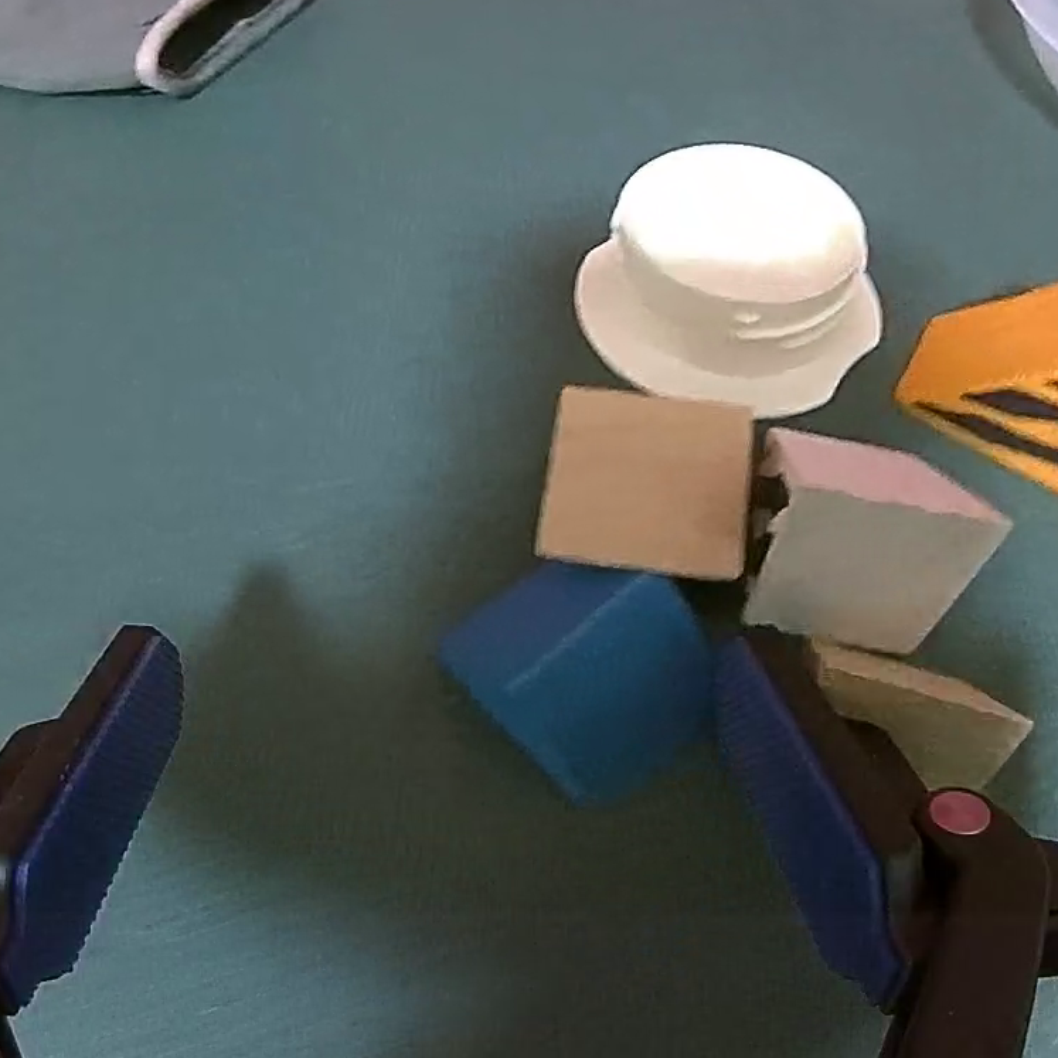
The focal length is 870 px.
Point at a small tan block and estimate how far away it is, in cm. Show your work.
Pixel: (649, 478)
Edge pixels: (546, 470), (749, 496)
Size in the image = √((749 − 546)² + (496 − 470)²) = 205 px
True size ≈ 3.0 cm
Depth = focal length × true size ÷ size in the image = 870 × 3.0 ÷ 205 = 12.7 cm
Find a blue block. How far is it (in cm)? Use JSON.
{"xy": [587, 662], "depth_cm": 11.1}
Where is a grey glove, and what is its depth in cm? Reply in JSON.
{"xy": [67, 17], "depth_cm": 28.8}
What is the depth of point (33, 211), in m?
0.23
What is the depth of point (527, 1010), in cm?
9.5
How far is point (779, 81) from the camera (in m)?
0.24
